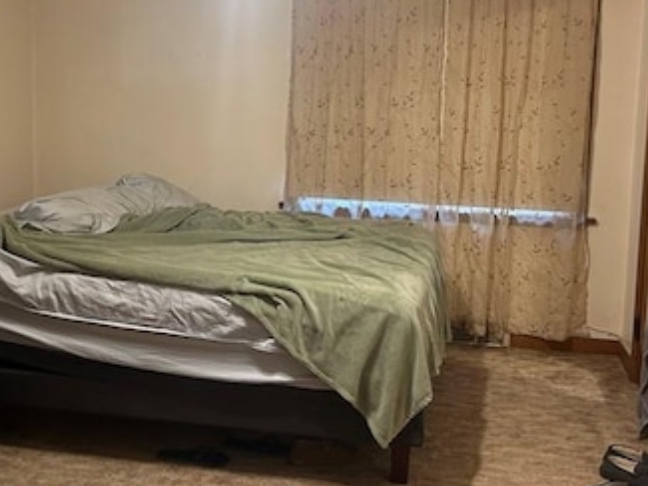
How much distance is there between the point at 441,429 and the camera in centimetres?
382

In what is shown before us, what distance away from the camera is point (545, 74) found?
15.2ft

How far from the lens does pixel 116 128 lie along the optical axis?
5.10 metres

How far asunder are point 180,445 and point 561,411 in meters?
1.67

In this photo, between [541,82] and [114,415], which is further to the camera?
[541,82]

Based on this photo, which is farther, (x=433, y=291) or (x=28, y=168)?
(x=28, y=168)

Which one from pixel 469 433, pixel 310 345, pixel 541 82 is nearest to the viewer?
pixel 310 345

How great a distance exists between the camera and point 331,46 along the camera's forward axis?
4737 mm

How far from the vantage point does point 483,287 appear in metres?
4.86

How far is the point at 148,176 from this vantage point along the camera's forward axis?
15.5 feet

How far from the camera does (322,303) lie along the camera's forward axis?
3175mm

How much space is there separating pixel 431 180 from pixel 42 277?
2218mm

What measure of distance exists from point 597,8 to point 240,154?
2.01 meters

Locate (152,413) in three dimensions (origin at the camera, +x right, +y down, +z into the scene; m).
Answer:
(-0.63, 0.62, 3.34)

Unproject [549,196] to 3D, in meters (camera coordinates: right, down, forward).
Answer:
(1.15, -0.25, 4.75)

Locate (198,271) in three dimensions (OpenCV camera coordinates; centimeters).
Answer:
(-46, 10, 330)

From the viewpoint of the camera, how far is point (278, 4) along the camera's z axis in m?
4.81

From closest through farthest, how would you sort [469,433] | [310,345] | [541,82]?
[310,345] < [469,433] < [541,82]

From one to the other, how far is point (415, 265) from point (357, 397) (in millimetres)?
740

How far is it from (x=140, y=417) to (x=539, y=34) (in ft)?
8.98

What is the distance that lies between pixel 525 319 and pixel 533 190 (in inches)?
27.4

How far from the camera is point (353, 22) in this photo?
470 cm

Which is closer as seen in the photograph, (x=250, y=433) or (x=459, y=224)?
(x=250, y=433)
